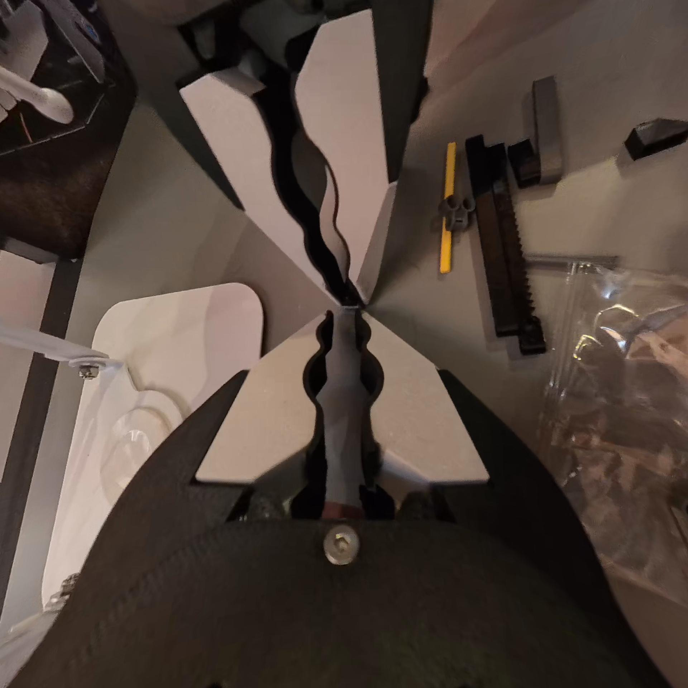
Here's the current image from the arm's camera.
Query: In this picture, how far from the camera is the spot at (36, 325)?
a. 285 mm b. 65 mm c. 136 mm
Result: a
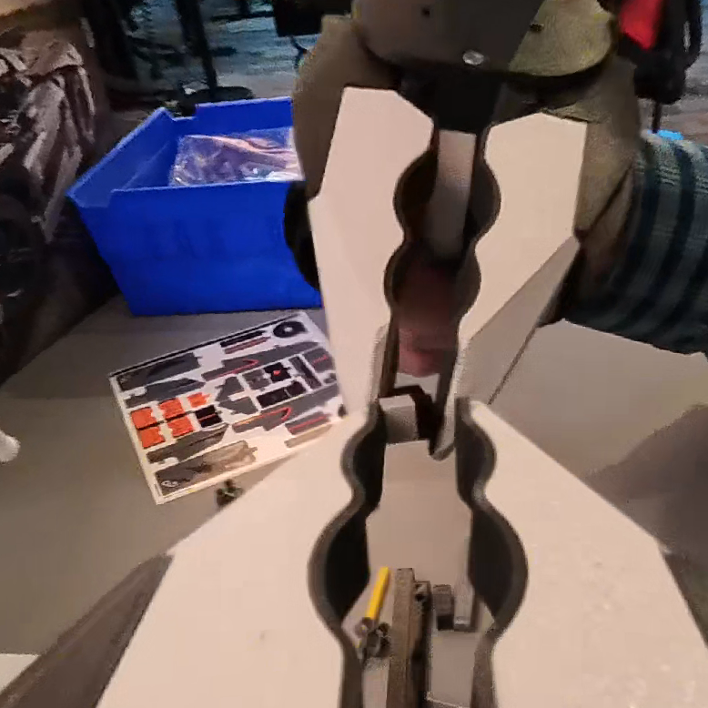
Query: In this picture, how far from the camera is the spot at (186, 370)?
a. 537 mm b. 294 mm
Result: a
